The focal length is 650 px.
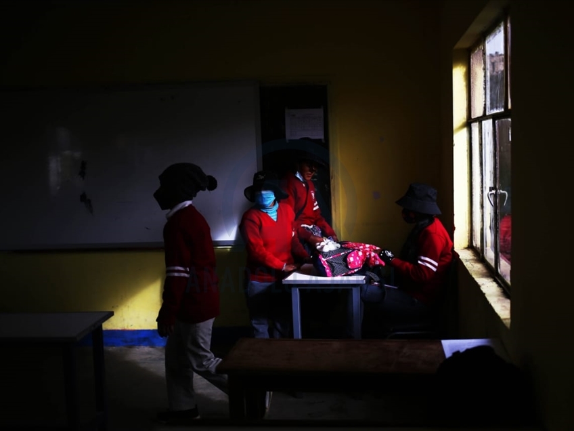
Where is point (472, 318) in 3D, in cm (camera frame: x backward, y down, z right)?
(-379, 61, 109)

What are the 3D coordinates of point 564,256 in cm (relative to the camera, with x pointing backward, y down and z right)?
(-183, 12, 79)

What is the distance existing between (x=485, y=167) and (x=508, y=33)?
102 centimetres

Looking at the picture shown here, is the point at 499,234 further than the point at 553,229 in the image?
Yes

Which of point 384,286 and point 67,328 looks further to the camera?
point 384,286

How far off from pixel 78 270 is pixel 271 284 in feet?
6.53

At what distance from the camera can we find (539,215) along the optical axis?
2.09 metres

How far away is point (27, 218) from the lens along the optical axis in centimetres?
555

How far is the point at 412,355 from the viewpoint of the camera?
2900mm

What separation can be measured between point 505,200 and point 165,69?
3123 millimetres

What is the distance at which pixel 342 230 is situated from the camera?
5.28 meters

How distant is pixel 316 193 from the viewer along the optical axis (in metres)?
5.24

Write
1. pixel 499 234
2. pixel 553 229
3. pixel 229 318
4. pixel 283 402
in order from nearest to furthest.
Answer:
pixel 553 229
pixel 499 234
pixel 283 402
pixel 229 318

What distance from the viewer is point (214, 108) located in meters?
5.28

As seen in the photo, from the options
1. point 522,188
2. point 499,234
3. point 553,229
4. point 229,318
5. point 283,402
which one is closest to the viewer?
point 553,229

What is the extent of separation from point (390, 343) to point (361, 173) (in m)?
2.33

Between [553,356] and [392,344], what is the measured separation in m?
1.16

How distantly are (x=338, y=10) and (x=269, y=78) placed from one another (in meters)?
0.77

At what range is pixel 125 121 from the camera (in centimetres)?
537

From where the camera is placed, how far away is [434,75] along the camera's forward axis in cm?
509

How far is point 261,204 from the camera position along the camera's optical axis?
14.7 feet

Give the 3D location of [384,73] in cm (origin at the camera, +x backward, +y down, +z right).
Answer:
(-513, -113, 77)

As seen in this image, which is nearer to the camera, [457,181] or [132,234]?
[457,181]
